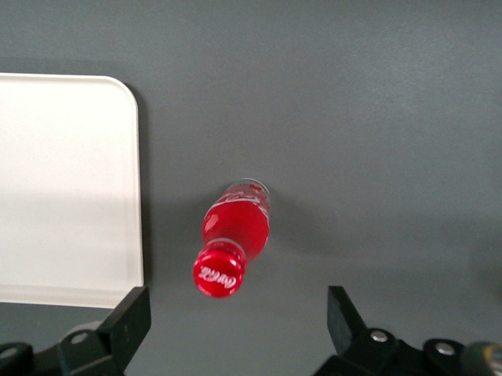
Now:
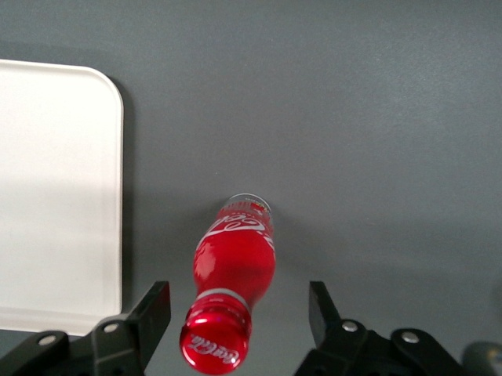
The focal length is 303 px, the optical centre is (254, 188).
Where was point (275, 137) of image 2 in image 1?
[269, 128]
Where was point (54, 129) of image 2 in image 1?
[80, 131]
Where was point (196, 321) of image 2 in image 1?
[204, 258]
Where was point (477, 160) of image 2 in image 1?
[449, 139]
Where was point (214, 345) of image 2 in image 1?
[218, 273]
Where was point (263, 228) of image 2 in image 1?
[258, 201]
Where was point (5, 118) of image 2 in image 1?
[39, 124]
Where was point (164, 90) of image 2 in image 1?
[171, 92]
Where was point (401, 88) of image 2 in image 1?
[377, 79]
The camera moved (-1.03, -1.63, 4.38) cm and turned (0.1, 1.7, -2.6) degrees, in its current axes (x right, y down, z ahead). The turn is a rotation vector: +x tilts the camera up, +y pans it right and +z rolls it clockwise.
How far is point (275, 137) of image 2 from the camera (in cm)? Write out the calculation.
Same point in image 1: (269, 128)
Lens distortion: small
With the camera's turn undone = (269, 128) rotated by (-0.1, -1.7, 2.6) degrees = (263, 129)
Disparity in x = 263 - 275 = -12 px
Pixels from centre = 263 - 254 = 9 px
Depth = (focal length * move right - pixels from centre * move ahead) / disparity = (303 * (-1.03) - 9 * 4.38) / (-12) = (-312.09 - 39.42) / (-12) = -351.51 / (-12) = 29.3 cm
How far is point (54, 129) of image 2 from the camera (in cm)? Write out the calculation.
Same point in image 1: (80, 131)
Lens distortion: small
With the camera's turn undone = (80, 131) rotated by (-0.1, -1.7, 2.6) degrees = (71, 122)
Disparity in x = 71 - 54 = 17 px
Pixels from centre = 71 - 254 = -183 px
Depth = (focal length * move right - pixels from centre * move ahead) / disparity = (303 * (-1.03) - (-183) * 4.38) / 17 = (-312.09 - (-801.54)) / 17 = 489.45 / 17 = 28.8 cm
